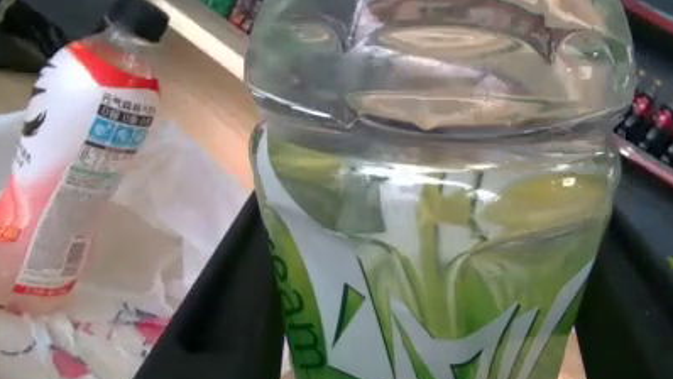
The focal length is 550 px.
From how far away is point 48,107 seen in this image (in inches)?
12.77

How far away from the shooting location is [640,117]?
1681mm

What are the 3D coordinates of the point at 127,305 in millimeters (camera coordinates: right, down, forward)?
(-157, 88, 432)

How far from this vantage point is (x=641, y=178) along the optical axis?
178.1 centimetres

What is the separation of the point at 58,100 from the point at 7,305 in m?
0.140

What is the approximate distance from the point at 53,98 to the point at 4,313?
146 mm

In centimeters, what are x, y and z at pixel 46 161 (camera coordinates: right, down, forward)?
(-16.5, -1.6, 33.4)

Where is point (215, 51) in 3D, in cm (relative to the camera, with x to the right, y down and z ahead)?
(-11.9, -13.7, 57.3)

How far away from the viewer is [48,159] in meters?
0.334

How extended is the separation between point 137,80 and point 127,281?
7.17 inches

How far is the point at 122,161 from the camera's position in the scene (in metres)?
0.352

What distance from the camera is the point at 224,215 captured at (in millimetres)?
482

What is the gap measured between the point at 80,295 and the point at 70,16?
328 mm

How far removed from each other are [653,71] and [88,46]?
1.889 m

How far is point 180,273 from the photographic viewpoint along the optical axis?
0.463 metres

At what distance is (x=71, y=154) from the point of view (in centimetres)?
33.1

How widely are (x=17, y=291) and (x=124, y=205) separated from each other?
0.383 feet

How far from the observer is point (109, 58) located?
32.5cm
